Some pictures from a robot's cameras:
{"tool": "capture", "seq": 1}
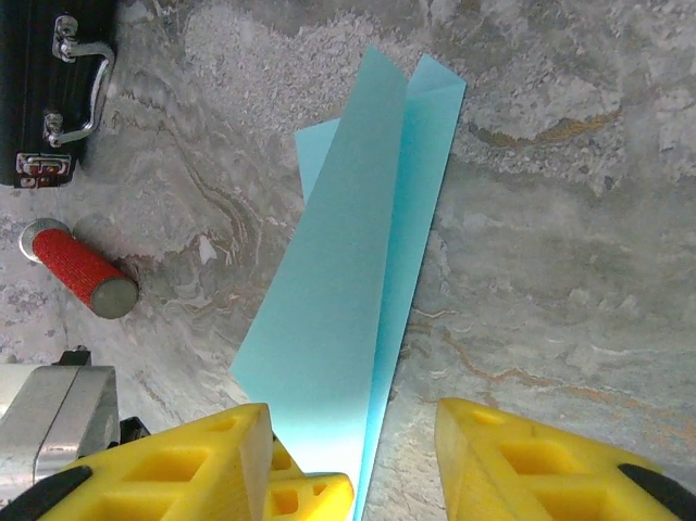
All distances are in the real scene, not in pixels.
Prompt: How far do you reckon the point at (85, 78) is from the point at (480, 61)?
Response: 32.6 cm

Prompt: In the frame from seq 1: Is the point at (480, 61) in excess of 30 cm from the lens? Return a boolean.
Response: False

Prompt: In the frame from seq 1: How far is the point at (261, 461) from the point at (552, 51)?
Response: 12.1 cm

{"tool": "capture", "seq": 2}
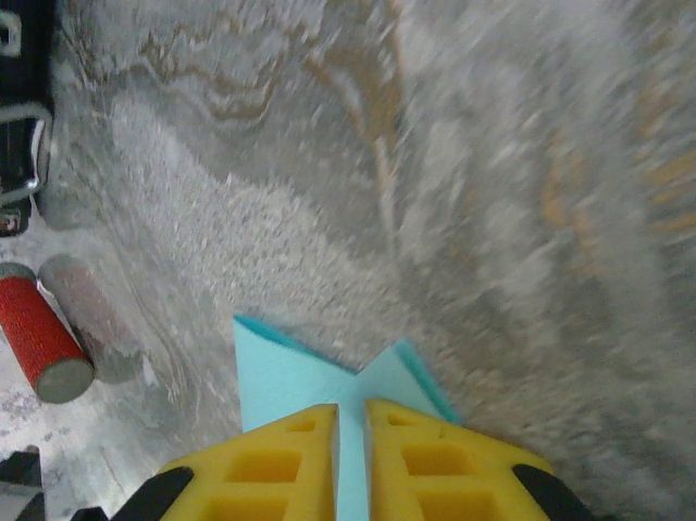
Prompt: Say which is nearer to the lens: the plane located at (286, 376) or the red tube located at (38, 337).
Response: The plane

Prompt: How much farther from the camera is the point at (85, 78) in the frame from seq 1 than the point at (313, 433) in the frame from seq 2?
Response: 25.1 cm

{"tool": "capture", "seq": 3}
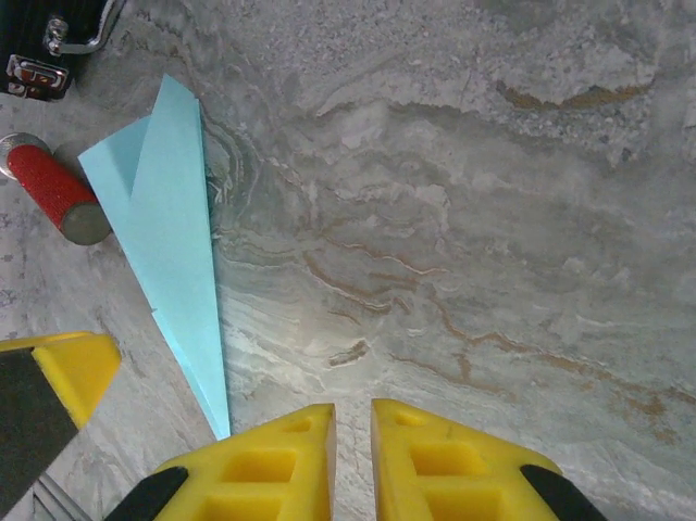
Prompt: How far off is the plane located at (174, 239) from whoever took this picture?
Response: 25.3 cm

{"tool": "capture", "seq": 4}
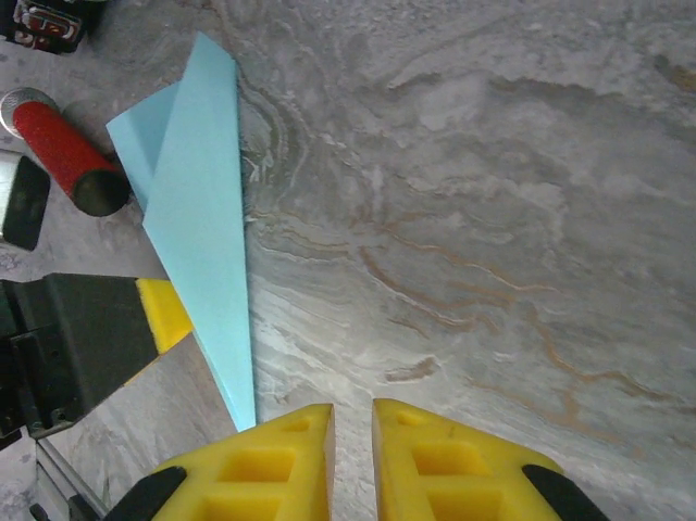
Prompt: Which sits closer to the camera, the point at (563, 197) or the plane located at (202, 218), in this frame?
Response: The point at (563, 197)

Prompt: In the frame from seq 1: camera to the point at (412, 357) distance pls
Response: 16.1 cm

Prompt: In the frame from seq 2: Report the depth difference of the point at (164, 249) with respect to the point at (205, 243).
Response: 2.8 cm

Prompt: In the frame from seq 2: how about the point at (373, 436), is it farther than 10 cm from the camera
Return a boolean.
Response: False

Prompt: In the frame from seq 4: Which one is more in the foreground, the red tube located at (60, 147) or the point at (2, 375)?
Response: The point at (2, 375)

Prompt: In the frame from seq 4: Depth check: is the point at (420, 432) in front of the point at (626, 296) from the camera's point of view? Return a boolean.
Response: True

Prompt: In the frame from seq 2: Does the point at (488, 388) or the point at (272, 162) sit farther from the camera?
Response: The point at (272, 162)

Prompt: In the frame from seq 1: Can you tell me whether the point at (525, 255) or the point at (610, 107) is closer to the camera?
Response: The point at (610, 107)

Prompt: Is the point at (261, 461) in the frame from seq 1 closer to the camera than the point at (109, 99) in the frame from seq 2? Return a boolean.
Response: True

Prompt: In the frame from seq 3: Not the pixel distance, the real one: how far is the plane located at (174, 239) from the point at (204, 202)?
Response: 3.0 cm

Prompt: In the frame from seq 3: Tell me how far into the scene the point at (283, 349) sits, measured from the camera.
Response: 20.6 cm

